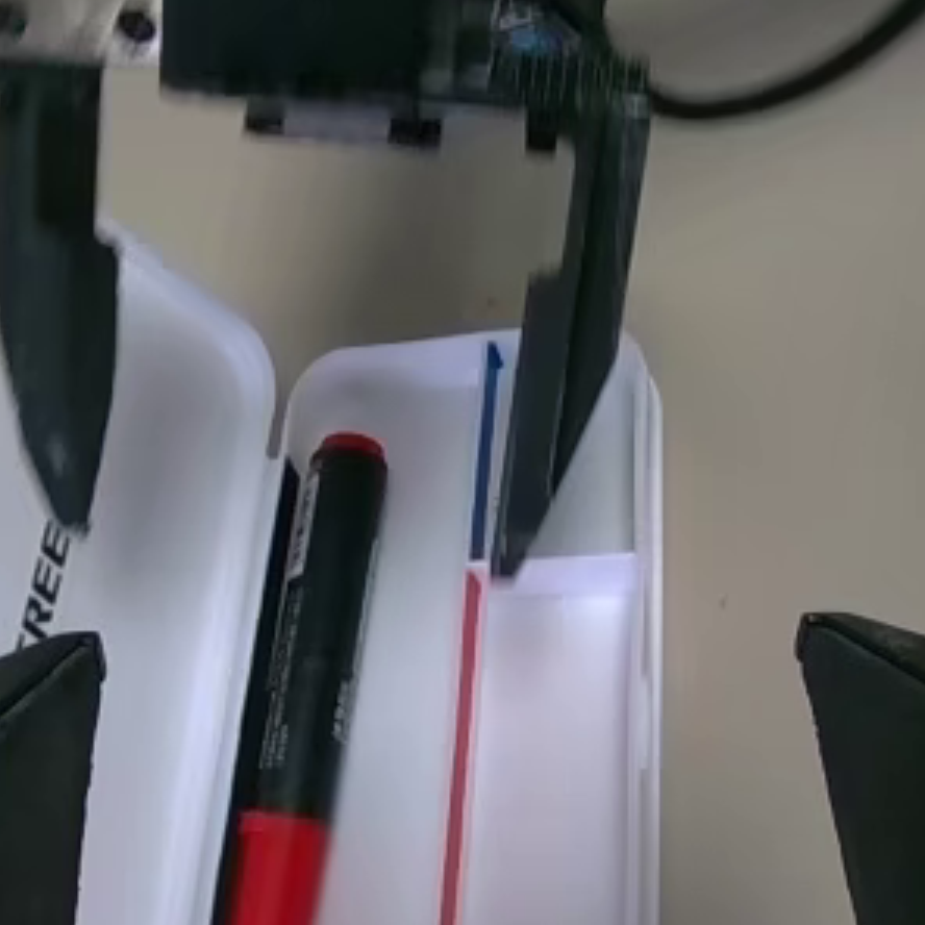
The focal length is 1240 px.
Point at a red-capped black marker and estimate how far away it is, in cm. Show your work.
Position in the image: (301, 710)
Edges: (271, 705), (348, 718)
Apparent size = √((348 - 271)² + (718 - 705)²) = 78 px
Physical size ≈ 1.7 cm
Depth = focal length × physical size / apparent size = 1240 × 1.7 / 78 = 27.0 cm
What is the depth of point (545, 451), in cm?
20.0
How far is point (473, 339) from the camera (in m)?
0.292
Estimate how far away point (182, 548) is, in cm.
27.3
